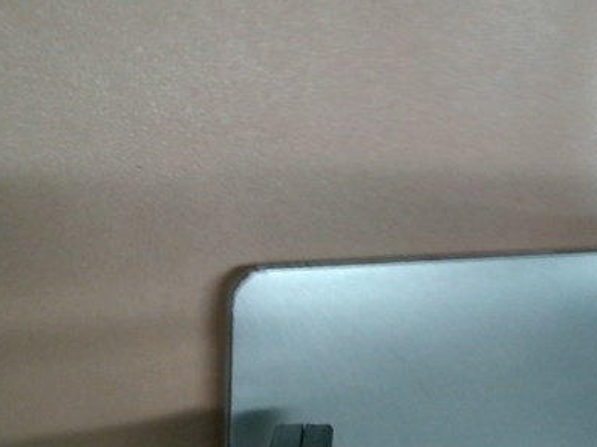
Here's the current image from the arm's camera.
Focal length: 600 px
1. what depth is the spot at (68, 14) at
149 mm.
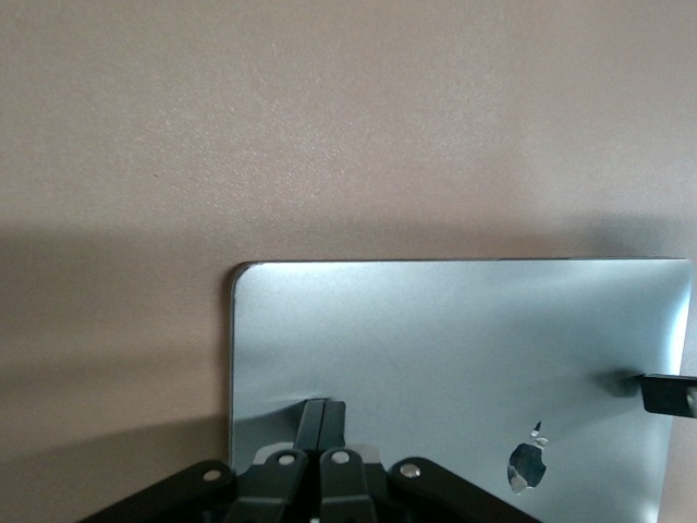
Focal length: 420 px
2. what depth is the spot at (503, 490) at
224 mm.
